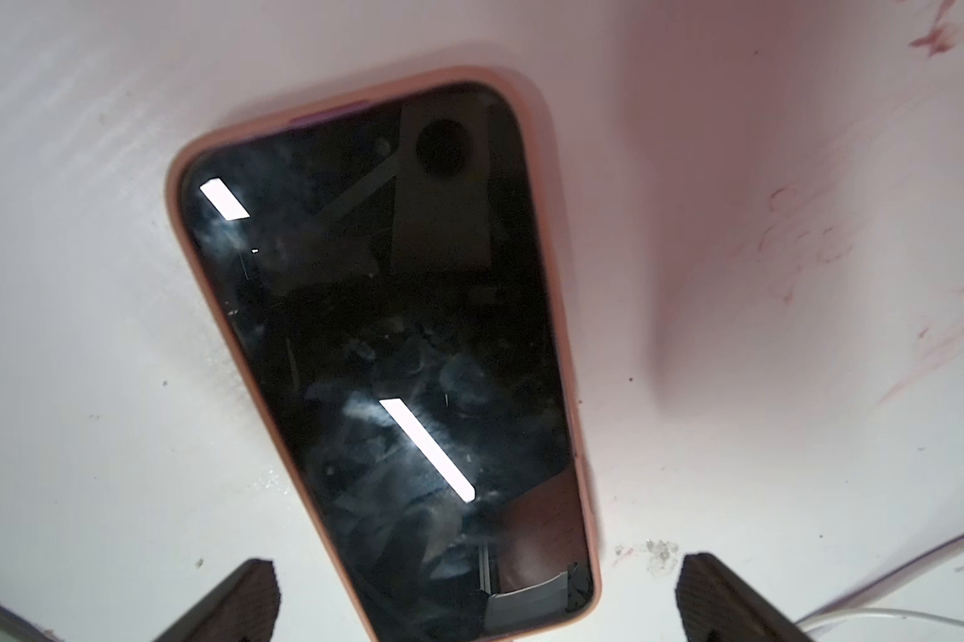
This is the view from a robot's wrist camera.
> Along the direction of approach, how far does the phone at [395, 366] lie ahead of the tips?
25 mm.
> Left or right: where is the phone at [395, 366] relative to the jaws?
Left.
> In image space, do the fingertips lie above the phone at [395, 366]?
No.
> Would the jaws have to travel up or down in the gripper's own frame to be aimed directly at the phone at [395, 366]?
Up.
